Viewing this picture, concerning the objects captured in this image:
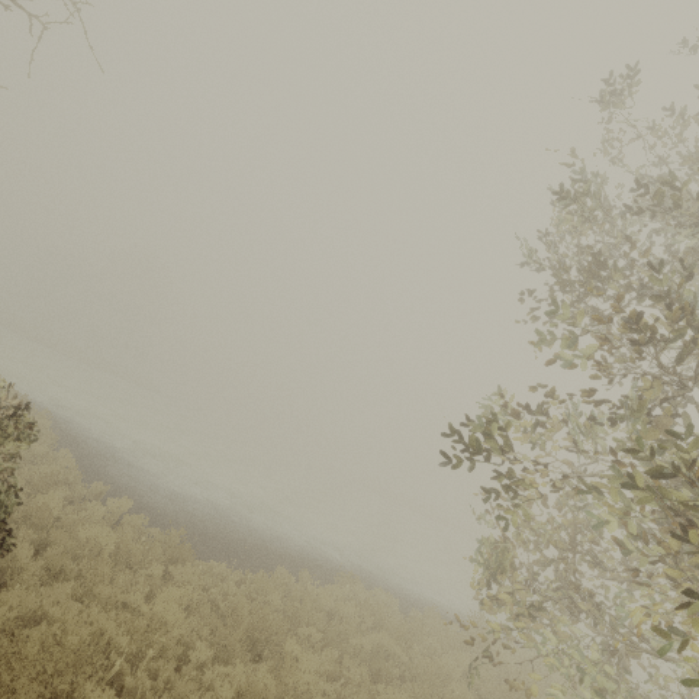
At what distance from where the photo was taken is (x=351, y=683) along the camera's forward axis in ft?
27.1

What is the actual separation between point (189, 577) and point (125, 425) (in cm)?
1863

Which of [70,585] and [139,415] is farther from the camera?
[139,415]

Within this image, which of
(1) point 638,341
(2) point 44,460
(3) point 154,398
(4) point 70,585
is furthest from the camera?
(3) point 154,398

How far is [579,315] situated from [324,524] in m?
21.4

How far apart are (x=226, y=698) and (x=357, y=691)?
282cm

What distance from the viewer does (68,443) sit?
1545 centimetres

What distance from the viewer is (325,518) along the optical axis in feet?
86.2

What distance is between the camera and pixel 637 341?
4.68 meters

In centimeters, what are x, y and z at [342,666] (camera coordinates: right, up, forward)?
(-17, -541, 856)

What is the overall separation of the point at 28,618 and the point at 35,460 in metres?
6.54

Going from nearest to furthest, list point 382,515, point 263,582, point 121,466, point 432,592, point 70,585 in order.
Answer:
1. point 70,585
2. point 263,582
3. point 121,466
4. point 432,592
5. point 382,515

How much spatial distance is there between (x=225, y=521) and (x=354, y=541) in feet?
31.4

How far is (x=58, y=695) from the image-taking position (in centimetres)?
498

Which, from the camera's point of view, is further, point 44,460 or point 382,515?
point 382,515

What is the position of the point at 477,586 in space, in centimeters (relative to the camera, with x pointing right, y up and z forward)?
(216, -405, 865)

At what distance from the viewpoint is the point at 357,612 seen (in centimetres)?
1113

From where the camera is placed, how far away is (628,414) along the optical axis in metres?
4.70

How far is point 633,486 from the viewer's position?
4.16m

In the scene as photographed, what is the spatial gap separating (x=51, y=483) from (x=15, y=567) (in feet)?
10.3

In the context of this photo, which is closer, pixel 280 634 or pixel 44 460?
pixel 280 634
